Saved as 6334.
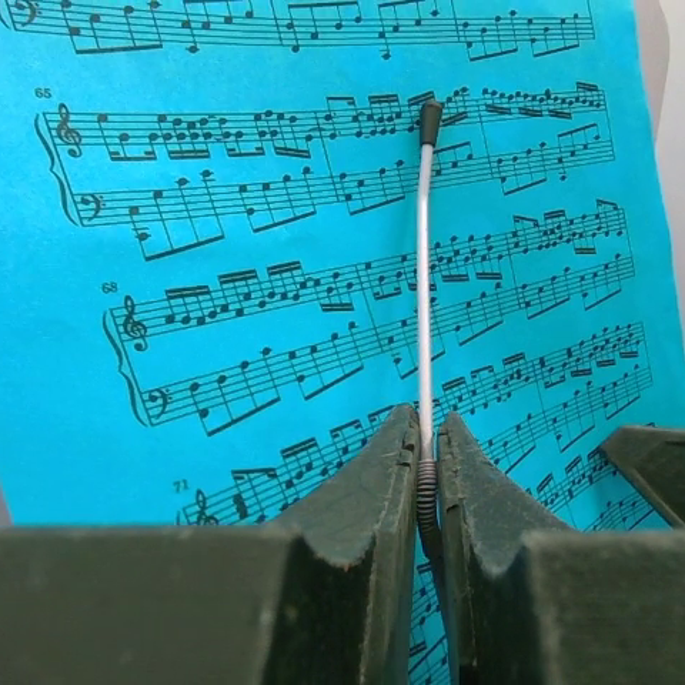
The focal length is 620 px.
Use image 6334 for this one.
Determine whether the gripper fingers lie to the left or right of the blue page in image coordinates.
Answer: Right
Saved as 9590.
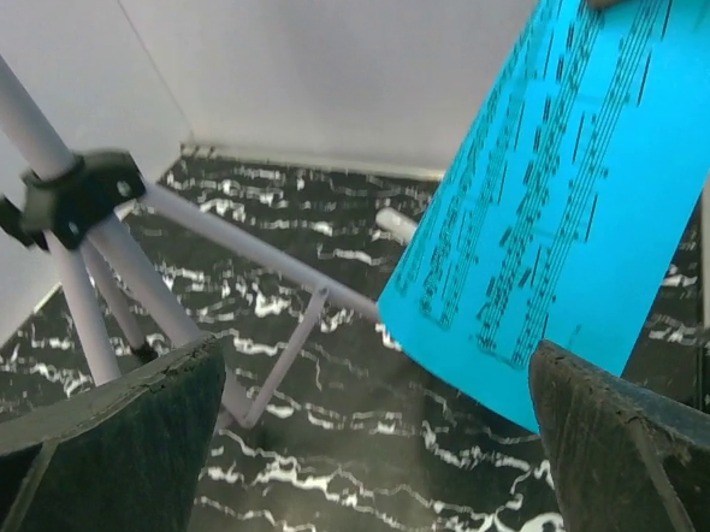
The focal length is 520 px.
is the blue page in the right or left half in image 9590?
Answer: Right
